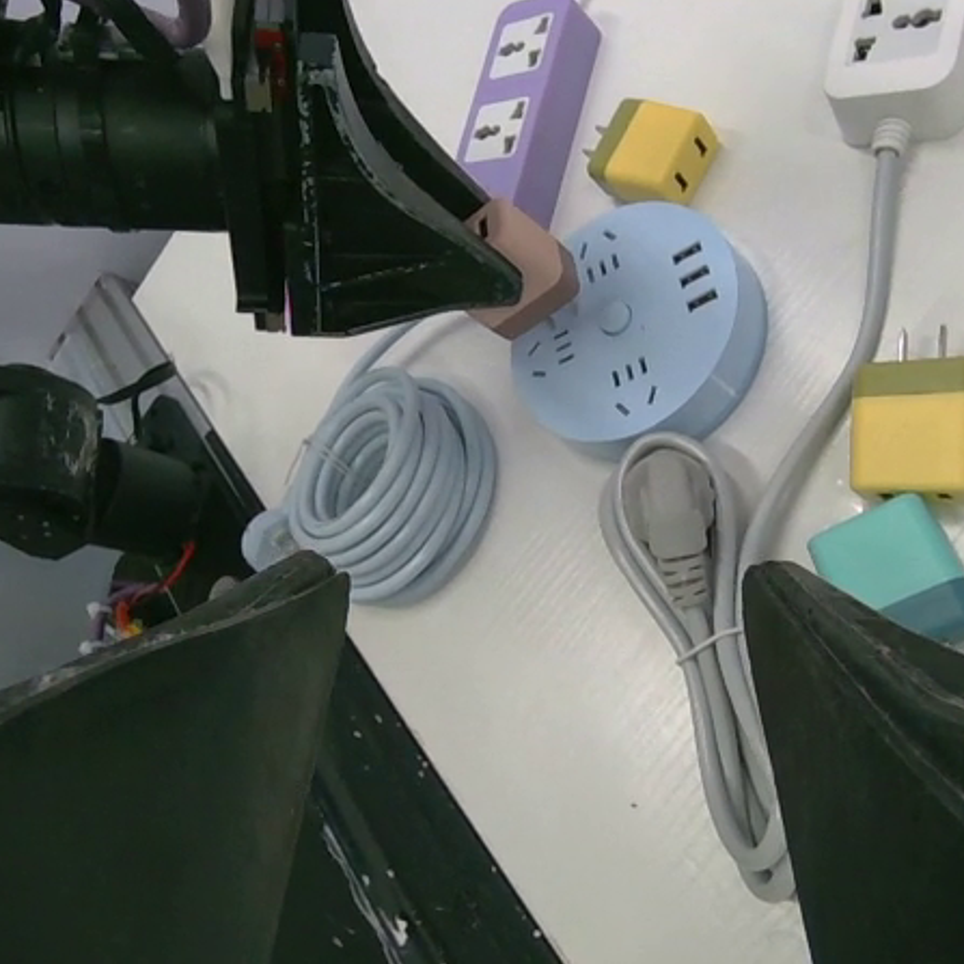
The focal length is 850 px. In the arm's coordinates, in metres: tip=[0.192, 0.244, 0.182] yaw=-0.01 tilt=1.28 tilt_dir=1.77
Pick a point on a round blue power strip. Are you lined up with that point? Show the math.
Round blue power strip: at (658, 343)
Where the gripper would land if lowered vertically: (838, 667)
Offset right in the image ≈ -0.049 m
Offset up in the image ≈ 0.124 m
Image right, in the arm's axes = (cos(yaw), sin(yaw)) = (cos(-0.01), sin(-0.01)) = (1.000, -0.010)
Image up, in the arm's axes = (-sin(yaw), cos(yaw)) = (0.010, 1.000)
Move = offset right * image right + offset up * image up = -0.049 * (1.000, -0.010) + 0.124 * (0.010, 1.000) = (-0.048, 0.124) m
Target = tip + move = (0.192, 0.244) + (-0.048, 0.124) = (0.144, 0.368) m
Length of the move = sqrt((-0.048)^2 + 0.124^2) = 0.133 m
Lined up (within 0.02 m)? 0.133 >= 0.02, so no
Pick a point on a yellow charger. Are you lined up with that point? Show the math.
Yellow charger: at (921, 412)
Where the gripper would land if lowered vertically: (838, 667)
Offset right in the image ≈ 0.042 m
Offset up in the image ≈ 0.074 m
Image right, in the arm's axes = (cos(yaw), sin(yaw)) = (cos(-0.01), sin(-0.01)) = (1.000, -0.010)
Image up, in the arm's axes = (-sin(yaw), cos(yaw)) = (0.010, 1.000)
Move = offset right * image right + offset up * image up = 0.042 * (1.000, -0.010) + 0.074 * (0.010, 1.000) = (0.043, 0.074) m
Target = tip + move = (0.192, 0.244) + (0.043, 0.074) = (0.235, 0.318) m
Length of the move = sqrt(0.043^2 + 0.074^2) = 0.086 m
Lined up (within 0.02 m)? 0.086 >= 0.02, so no
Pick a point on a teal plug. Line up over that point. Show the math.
Teal plug: at (889, 557)
Where the gripper would land if lowered vertically: (838, 667)
Offset right in the image ≈ 0.026 m
Offset up in the image ≈ 0.029 m
Image right, in the arm's axes = (cos(yaw), sin(yaw)) = (cos(-0.01), sin(-0.01)) = (1.000, -0.010)
Image up, in the arm's axes = (-sin(yaw), cos(yaw)) = (0.010, 1.000)
Move = offset right * image right + offset up * image up = 0.026 * (1.000, -0.010) + 0.029 * (0.010, 1.000) = (0.026, 0.029) m
Target = tip + move = (0.192, 0.244) + (0.026, 0.029) = (0.218, 0.273) m
Length of the move = sqrt(0.026^2 + 0.029^2) = 0.039 m
Lined up to begin with (within 0.02 m)? 0.039 >= 0.02, so no
